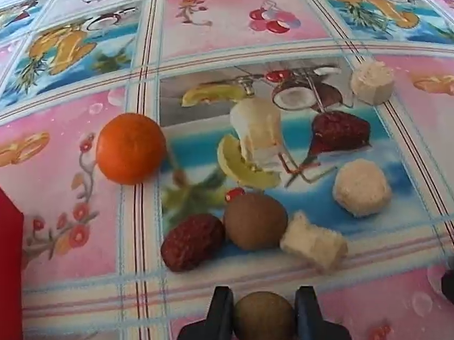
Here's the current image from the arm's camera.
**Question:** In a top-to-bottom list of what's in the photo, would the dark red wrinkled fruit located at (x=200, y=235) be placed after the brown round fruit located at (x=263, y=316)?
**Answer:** no

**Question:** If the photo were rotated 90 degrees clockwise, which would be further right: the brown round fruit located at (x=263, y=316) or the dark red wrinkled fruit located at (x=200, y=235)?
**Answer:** the dark red wrinkled fruit

